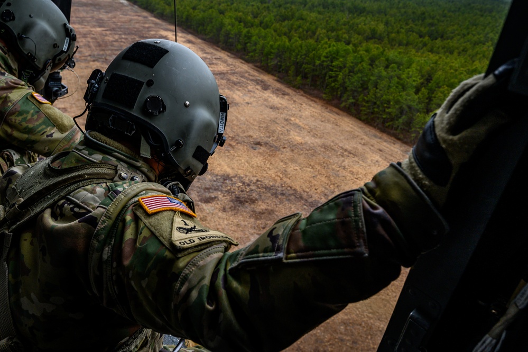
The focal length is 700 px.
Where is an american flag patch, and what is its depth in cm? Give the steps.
Location: (164, 204)
Endpoints: (139, 200), (195, 214)
Size in pixels = sqrt((195 - 139)^2 + (214 - 200)^2) = 58 px
Actual size: about 8.9 cm
Depth = focal length * actual size / size in pixels = 700 * 8.9 / 58 = 107.4 cm
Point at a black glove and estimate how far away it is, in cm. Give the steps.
Location: (462, 130)
Endpoints: (416, 183), (516, 60)
Size in pixels = sqrt((516 - 416)^2 + (183 - 60)^2) = 159 px
Actual size: about 18.7 cm
Depth = focal length * actual size / size in pixels = 700 * 18.7 / 159 = 82.3 cm
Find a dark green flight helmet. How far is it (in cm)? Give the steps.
Location: (160, 105)
Endpoints: (110, 64), (214, 148)
Size in pixels = sqrt((214 - 110)^2 + (148 - 64)^2) = 134 px
Actual size: about 24.7 cm
Depth = focal length * actual size / size in pixels = 700 * 24.7 / 134 = 129.0 cm
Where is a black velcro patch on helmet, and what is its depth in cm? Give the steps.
Location: (145, 54)
Endpoints: (123, 54), (168, 52)
Size in pixels = sqrt((168 - 123)^2 + (54 - 52)^2) = 45 px
Actual size: about 8.3 cm
Depth = focal length * actual size / size in pixels = 700 * 8.3 / 45 = 129.1 cm
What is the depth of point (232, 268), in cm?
96.7
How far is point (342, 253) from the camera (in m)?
0.89
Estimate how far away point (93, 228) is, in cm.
106.5
